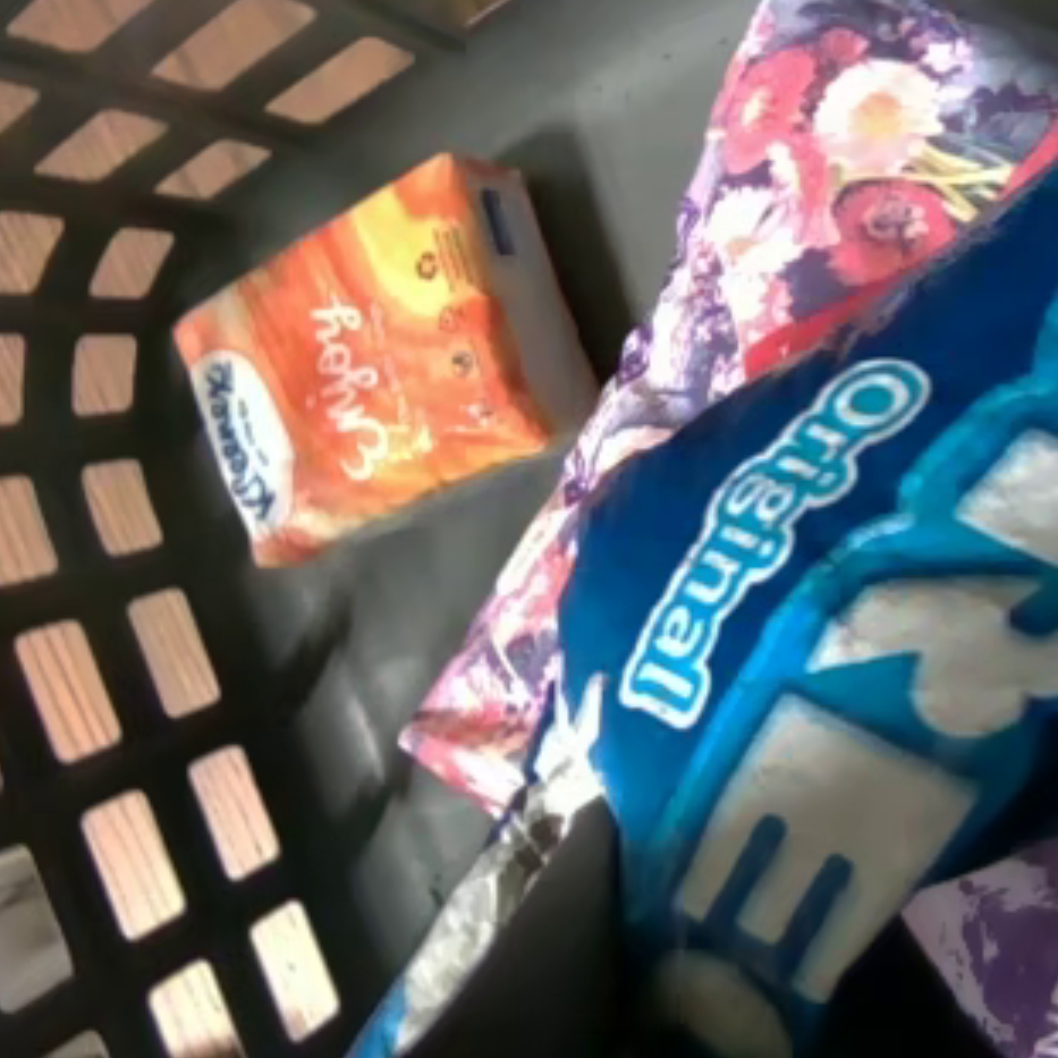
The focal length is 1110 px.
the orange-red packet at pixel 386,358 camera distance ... 18.7 cm.
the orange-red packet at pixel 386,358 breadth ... 5.0 cm.
